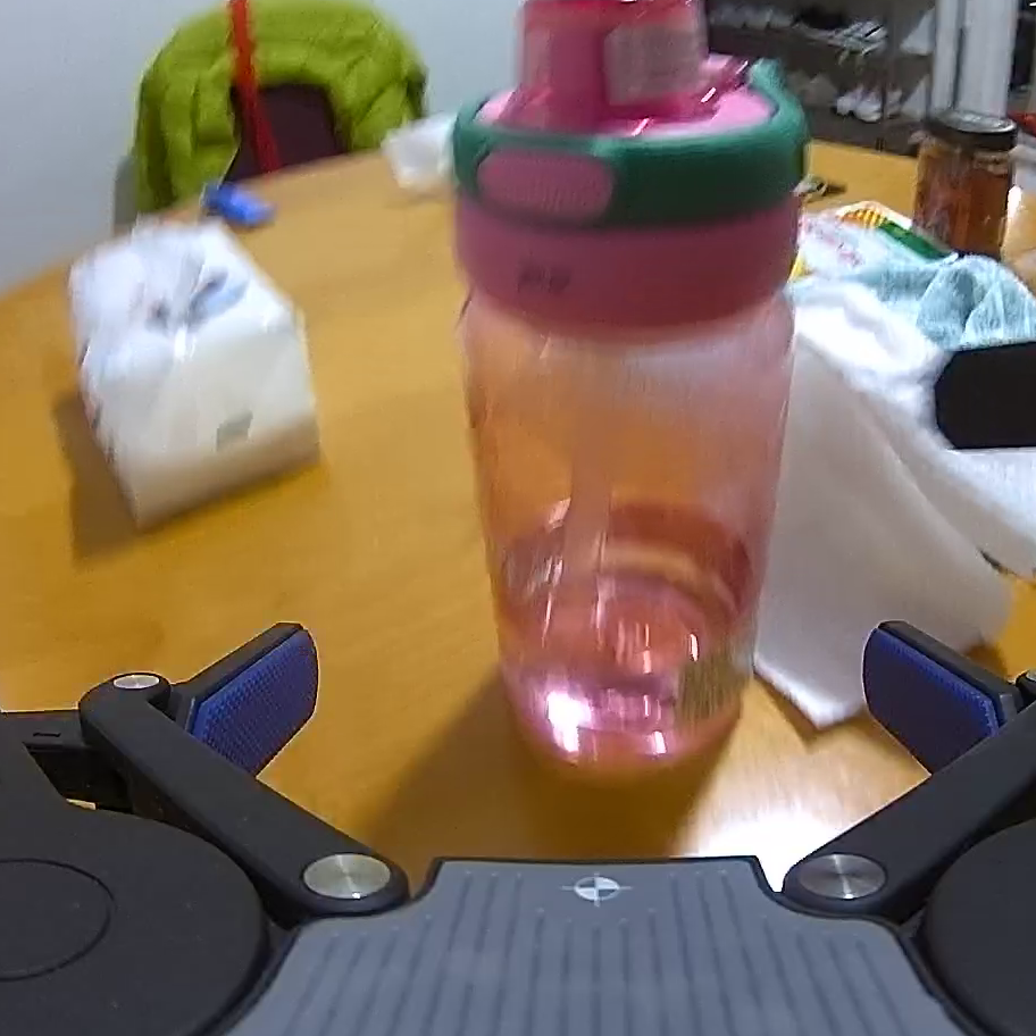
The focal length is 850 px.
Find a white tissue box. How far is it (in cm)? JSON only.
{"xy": [194, 374], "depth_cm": 30.8}
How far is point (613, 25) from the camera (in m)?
0.131
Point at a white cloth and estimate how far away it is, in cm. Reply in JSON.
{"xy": [888, 523], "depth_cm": 24.3}
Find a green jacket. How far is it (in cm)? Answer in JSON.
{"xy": [340, 46], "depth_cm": 132.7}
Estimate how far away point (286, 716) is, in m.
0.118
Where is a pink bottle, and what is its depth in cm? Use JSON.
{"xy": [631, 190], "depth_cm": 13.6}
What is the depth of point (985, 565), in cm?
22.5
